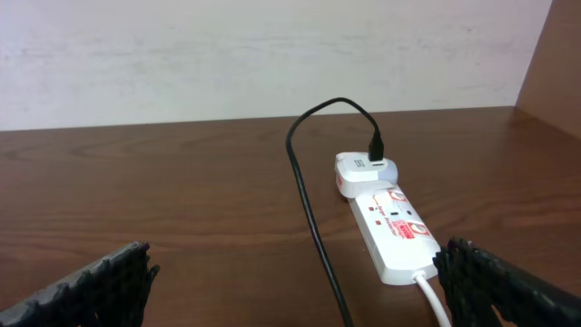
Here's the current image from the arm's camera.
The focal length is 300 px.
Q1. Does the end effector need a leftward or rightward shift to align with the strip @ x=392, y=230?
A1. right

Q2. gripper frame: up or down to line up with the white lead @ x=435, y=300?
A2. down

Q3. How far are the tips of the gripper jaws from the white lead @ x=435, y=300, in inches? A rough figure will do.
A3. 8

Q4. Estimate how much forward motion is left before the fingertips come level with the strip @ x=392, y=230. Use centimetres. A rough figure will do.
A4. 17

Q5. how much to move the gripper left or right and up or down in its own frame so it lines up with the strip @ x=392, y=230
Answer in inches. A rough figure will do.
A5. 4 right and 5 down

